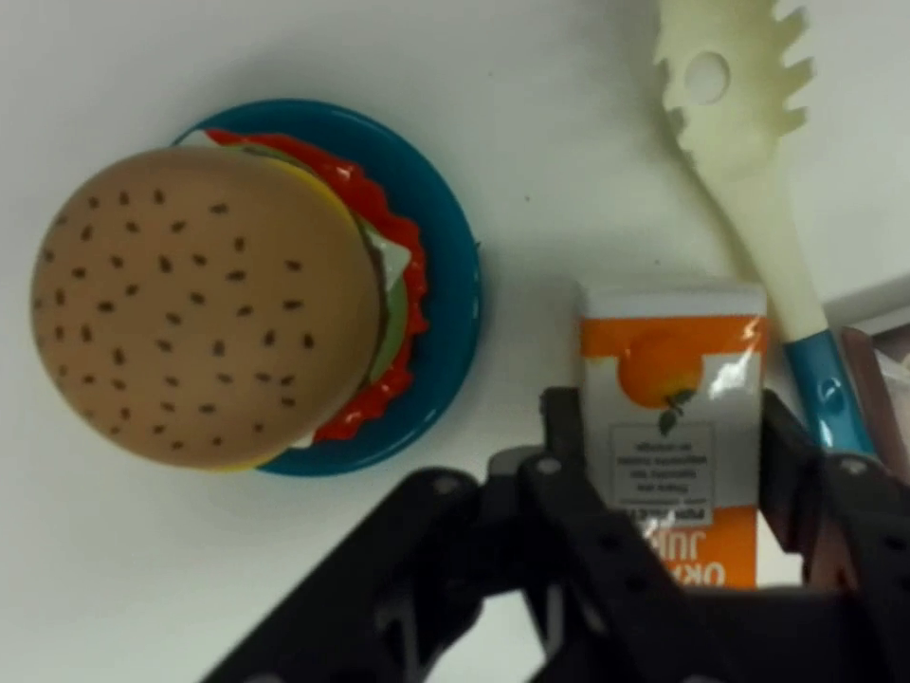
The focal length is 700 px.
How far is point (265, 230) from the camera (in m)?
0.125
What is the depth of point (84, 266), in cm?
12.4
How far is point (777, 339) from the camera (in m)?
0.184
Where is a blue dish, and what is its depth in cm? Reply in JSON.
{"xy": [323, 124], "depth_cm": 17.1}
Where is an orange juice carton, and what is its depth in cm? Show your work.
Position in the image: (673, 335)
Endpoints: (584, 426), (759, 435)
Size in pixels = √((759 − 584)² + (435 − 426)²) = 175 px
Real size ≈ 3.7 cm
Depth = focal length × real size ÷ size in pixels = 700 × 3.7 ÷ 175 = 14.8 cm
